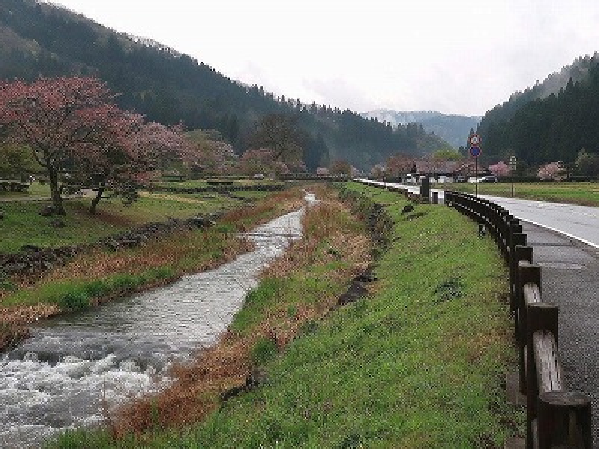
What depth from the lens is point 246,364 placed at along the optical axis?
445 inches

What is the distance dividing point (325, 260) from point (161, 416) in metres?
12.9

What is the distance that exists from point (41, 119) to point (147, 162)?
19.3 ft

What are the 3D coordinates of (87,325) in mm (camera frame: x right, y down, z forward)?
(-4898, 2337, 15233)

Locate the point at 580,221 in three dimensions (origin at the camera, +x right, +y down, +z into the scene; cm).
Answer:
(1035, -10, 2404)

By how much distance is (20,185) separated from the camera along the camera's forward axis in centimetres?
4339

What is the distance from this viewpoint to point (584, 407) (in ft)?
7.53

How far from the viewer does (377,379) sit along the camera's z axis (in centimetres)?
736

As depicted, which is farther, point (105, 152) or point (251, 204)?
point (251, 204)

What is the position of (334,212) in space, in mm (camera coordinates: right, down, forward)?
(2112, -711, 39949)

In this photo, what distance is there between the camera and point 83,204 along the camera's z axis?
3393 cm

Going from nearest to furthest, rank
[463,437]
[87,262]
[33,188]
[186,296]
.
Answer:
[463,437]
[186,296]
[87,262]
[33,188]

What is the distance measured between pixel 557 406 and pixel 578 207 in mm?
34139

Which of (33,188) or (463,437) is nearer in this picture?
(463,437)

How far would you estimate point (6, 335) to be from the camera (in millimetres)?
13675

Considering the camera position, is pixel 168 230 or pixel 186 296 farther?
pixel 168 230

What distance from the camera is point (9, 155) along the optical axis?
37272mm

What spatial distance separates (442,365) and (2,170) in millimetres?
35639

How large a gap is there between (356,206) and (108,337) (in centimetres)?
3160

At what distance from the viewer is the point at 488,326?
769 centimetres

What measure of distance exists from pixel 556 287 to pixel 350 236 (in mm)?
19101

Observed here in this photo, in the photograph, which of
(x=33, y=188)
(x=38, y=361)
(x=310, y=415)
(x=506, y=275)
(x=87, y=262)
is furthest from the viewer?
(x=33, y=188)

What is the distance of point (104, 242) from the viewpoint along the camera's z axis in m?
26.4
